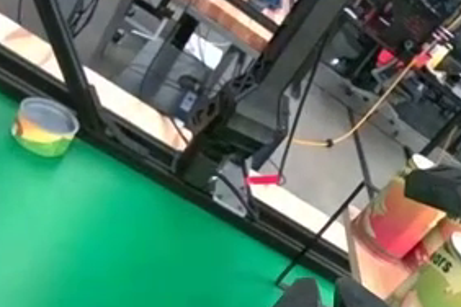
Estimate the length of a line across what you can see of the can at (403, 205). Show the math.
Actual span ≈ 6.1 cm
Opposite edges: (384, 188), (429, 229)
Span in the image = sqrt((429 - 384)^2 + (229 - 188)^2) = 61 px
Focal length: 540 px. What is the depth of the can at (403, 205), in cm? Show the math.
Distance from the camera = focal length * actual span / span in the image = 540 * 6.1 / 61 = 54.0 cm
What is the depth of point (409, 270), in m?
0.580
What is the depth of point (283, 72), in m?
0.614
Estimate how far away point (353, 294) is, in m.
0.097
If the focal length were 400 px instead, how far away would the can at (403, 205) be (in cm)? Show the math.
Distance from the camera = focal length * actual span / span in the image = 400 * 6.1 / 61 = 40.0 cm
